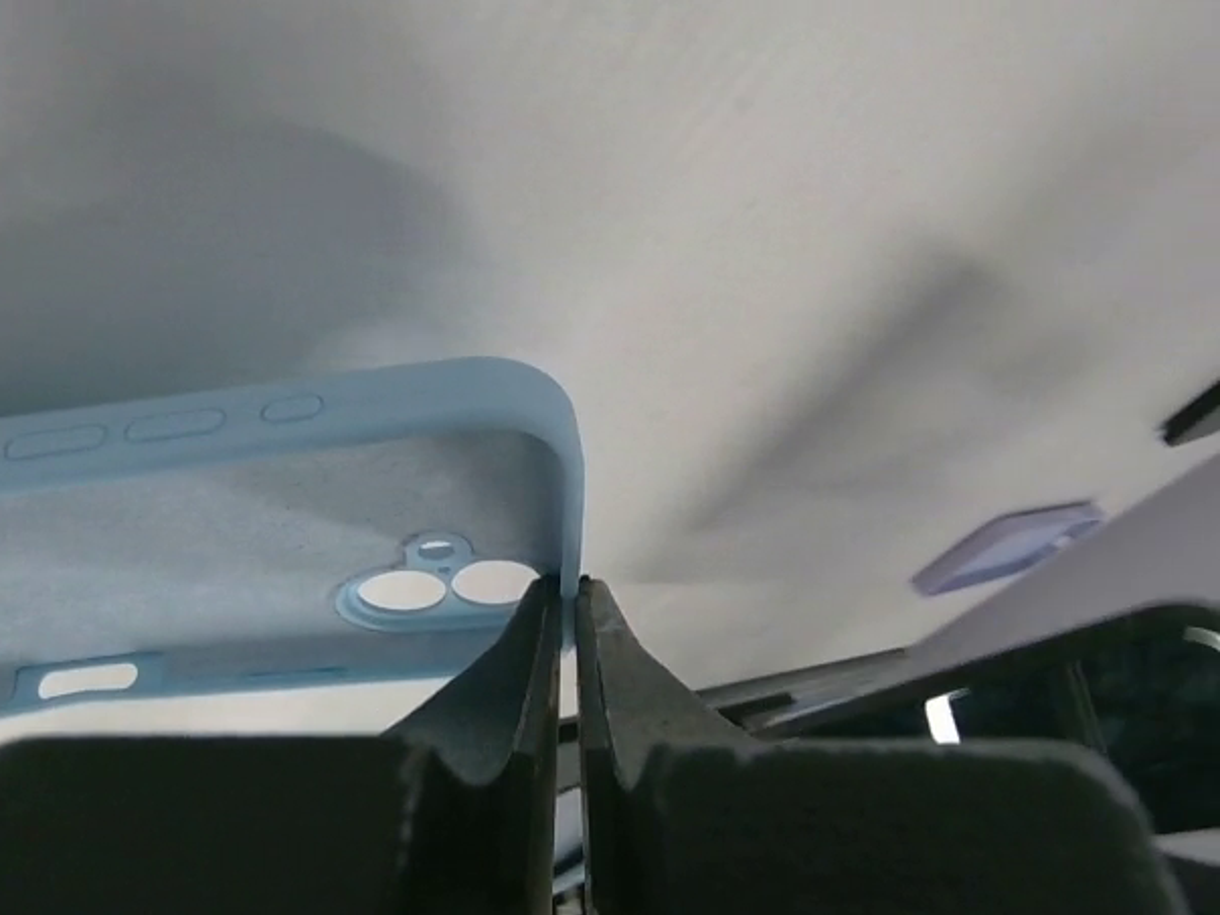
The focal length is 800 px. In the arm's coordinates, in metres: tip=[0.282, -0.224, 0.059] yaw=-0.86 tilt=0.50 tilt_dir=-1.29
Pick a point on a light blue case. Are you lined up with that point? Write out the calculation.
Light blue case: pixel (189, 537)
Spot straight below the gripper: (482, 426)
Offset right in the image ≈ -0.052 m
Offset up in the image ≈ 0.035 m (measured parallel to the ground, though from here the point appears below the landing spot)
Image right, in the arm's axes = (cos(yaw), sin(yaw)) = (cos(-0.86), sin(-0.86)) = (0.652, -0.758)
Image up, in the arm's axes = (-sin(yaw), cos(yaw)) = (0.758, 0.652)
Move = offset right × image right + offset up × image up = -0.052 × (0.652, -0.758) + 0.035 × (0.758, 0.652) = (-0.007, 0.062) m
New position = tip + move = (0.282, -0.224) + (-0.007, 0.062) = (0.275, -0.162) m
Distance to move = √((-0.007)² + 0.062²) = 0.062 m
Lined up (within 0.02 m)? 0.062 ≥ 0.02, so no
